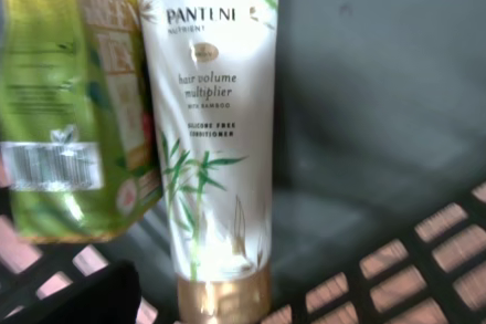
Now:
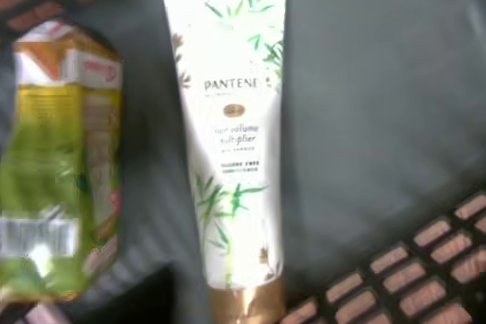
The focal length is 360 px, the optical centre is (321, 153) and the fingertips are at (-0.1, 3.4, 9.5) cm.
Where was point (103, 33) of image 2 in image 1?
out of view
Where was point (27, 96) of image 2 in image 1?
out of view
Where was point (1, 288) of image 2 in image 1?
[22, 226]
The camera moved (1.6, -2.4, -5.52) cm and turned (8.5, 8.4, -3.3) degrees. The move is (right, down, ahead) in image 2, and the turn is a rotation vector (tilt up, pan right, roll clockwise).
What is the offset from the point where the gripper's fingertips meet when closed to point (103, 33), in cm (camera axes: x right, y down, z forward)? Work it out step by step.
Same point in image 1: out of view, so can't triangulate
Depth by eye: about 21.8 cm
Right of the camera: about -13.4 cm
Down from the camera: about -7.3 cm
Offset = (right, down, depth) - fingertips = (-13.4, -7.3, 21.8) - (-0.1, 3.4, 9.5) = (-13.3, -10.7, 12.3) cm
Would closing now pinch that exact spot? no
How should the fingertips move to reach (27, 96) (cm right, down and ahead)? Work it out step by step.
Same point in image 1: out of view, so can't triangulate
Depth by eye: about 17.9 cm
Right of the camera: about -14.9 cm
Down from the camera: about -2.9 cm
Offset = (right, down, depth) - fingertips = (-14.9, -2.9, 17.9) - (-0.1, 3.4, 9.5) = (-14.8, -6.3, 8.4) cm
Would closing now pinch that exact spot? no
